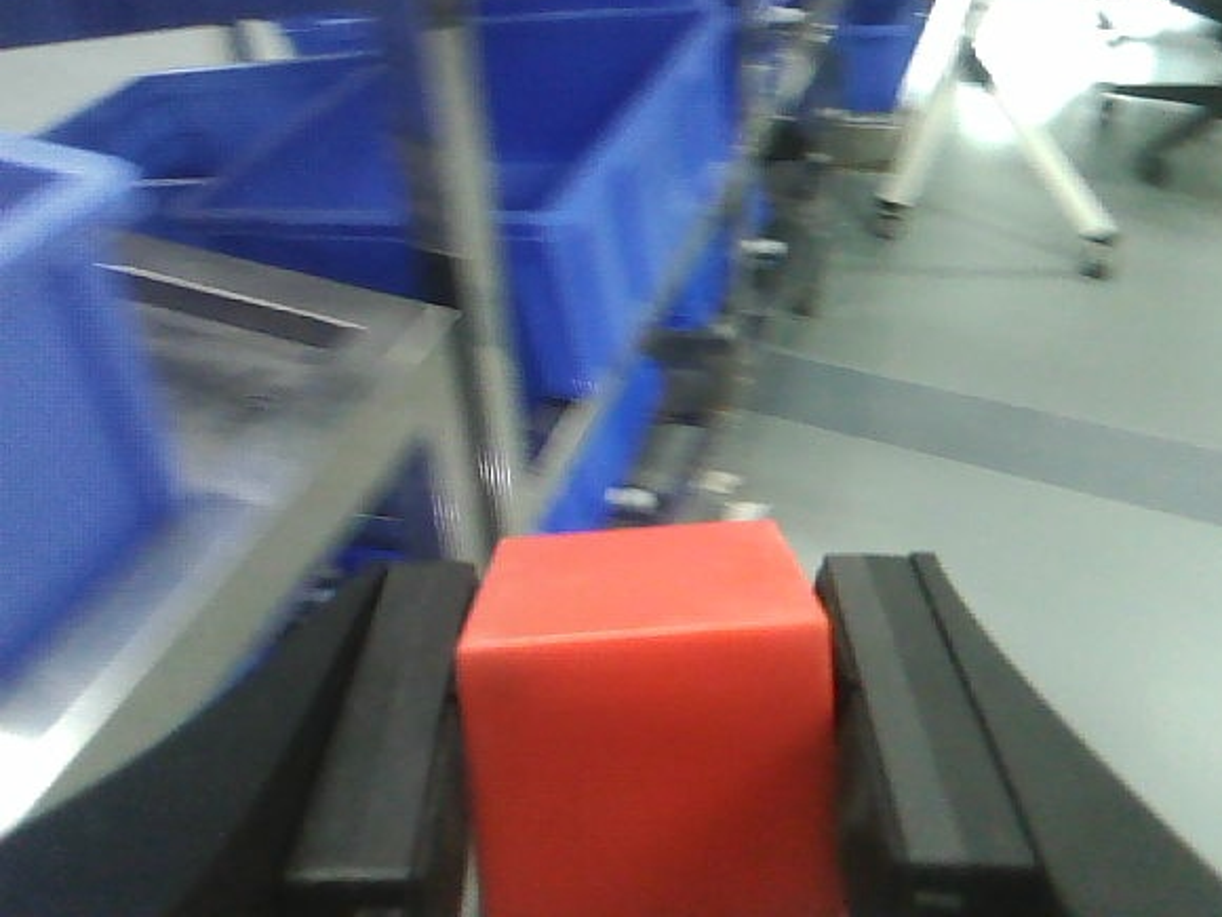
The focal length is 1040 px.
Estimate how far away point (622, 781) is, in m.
0.10
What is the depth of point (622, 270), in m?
0.88
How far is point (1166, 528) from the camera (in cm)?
169.1
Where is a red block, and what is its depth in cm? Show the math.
Pixel: (633, 738)
Edge pixels: (464, 731), (832, 716)
Size in pixels = √((832 − 464)² + (731 − 716)²) = 368 px
Physical size ≈ 3.4 cm
Distance = focal length × physical size ÷ size in pixels = 1040 × 3.4 ÷ 368 = 9.6 cm
